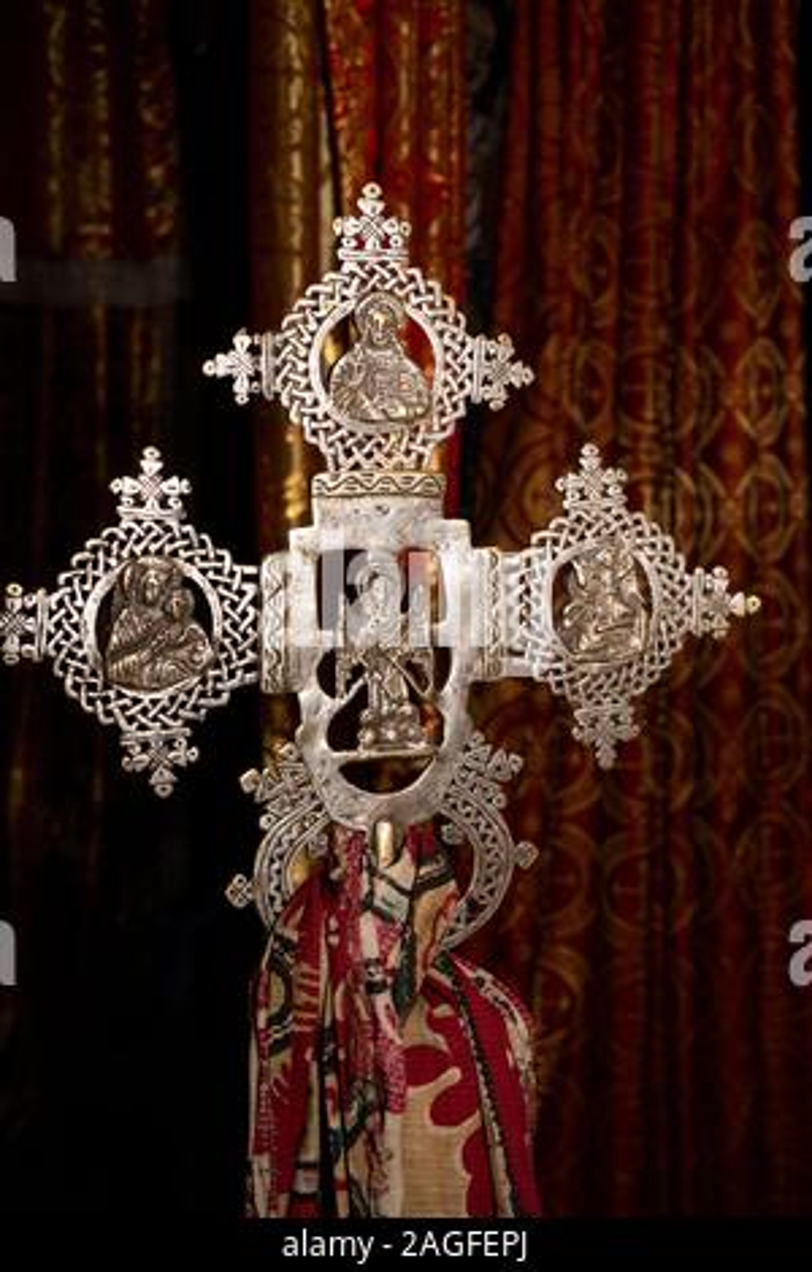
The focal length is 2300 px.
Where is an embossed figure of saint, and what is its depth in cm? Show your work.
Position in the image: (385, 667)
Edge pixels: (374, 564), (396, 751)
Span in pixels = sqrt((396 - 374)**2 + (751 - 564)**2) = 188 px
Physical span ~ 10.2 cm
Distance = focal length * physical span / span in pixels = 2300 * 10.2 / 188 = 124.8 cm
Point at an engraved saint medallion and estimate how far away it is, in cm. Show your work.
Position in the image: (155, 629)
Edge pixels: (150, 558), (158, 688)
Span in pixels = sqrt((158 - 150)**2 + (688 - 558)**2) = 130 px
Physical span ~ 7.0 cm
Distance = focal length * physical span / span in pixels = 2300 * 7.0 / 130 = 123.8 cm
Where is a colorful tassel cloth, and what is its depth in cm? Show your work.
Position in the image: (385, 1054)
Edge pixels: (350, 832), (410, 1216)
Span in pixels = sqrt((410 - 350)**2 + (1216 - 832)**2) = 389 px
Physical span ~ 21.0 cm
Distance = focal length * physical span / span in pixels = 2300 * 21.0 / 389 = 124.2 cm
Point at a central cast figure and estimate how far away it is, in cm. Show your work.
Position in the image: (380, 369)
Edge pixels: (374, 293), (382, 423)
Span in pixels = sqrt((382 - 374)**2 + (423 - 293)**2) = 130 px
Physical span ~ 7.0 cm
Distance = focal length * physical span / span in pixels = 2300 * 7.0 / 130 = 123.8 cm
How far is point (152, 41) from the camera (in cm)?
157.9
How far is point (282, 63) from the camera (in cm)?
149.7
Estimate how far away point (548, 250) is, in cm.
154.8
